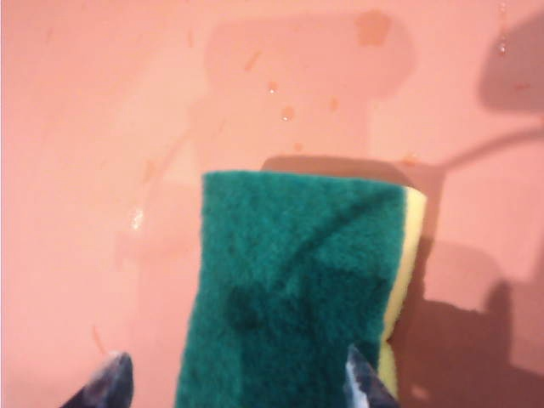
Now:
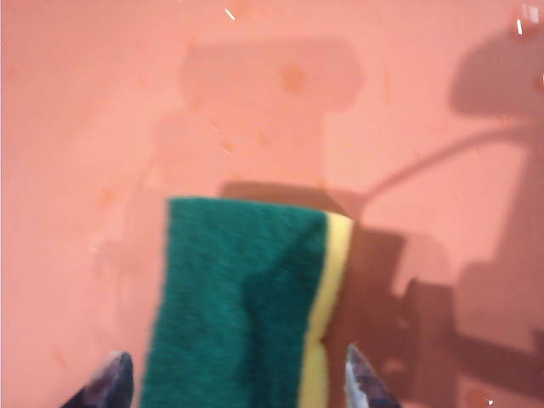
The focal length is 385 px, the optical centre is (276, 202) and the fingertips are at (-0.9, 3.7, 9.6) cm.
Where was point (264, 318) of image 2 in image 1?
[324, 314]
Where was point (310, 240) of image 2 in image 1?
[381, 220]
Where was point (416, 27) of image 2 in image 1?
out of view
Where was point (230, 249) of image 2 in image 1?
[282, 231]
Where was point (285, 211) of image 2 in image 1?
[350, 186]
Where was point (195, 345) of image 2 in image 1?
[242, 343]
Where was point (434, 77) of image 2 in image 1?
out of view
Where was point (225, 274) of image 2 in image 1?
[276, 261]
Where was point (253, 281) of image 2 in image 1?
[311, 270]
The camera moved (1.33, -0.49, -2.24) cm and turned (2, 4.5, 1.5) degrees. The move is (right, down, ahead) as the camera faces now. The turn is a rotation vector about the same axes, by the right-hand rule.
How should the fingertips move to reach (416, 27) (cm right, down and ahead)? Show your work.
In image 1: out of view, so can't triangulate
Depth ≈ 15.2 cm
Right of the camera = (x − centre x) × depth / focal length = (416 − 276) × 15.2 / 385 = 5.5 cm
Down from the camera = (y − centre y) × depth / focal length = (27 − 202) × 15.2 / 385 = -6.9 cm
Offset = (right, down, depth) − fingertips = (5.5, -6.9, 15.2) − (-0.9, 3.7, 9.6) = (6.4, -10.6, 5.6) cm
Between the fingers? no
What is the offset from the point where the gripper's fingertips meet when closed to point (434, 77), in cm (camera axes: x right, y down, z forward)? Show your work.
In image 1: out of view, so can't triangulate
Depth ≈ 14.6 cm
Right of the camera = (x − centre x) × depth / focal length = (434 − 276) × 14.6 / 385 = 6.0 cm
Down from the camera = (y − centre y) × depth / focal length = (77 − 202) × 14.6 / 385 = -4.7 cm
Offset = (right, down, depth) − fingertips = (6.0, -4.7, 14.6) − (-0.9, 3.7, 9.6) = (6.9, -8.4, 5.0) cm
Between the fingers? no
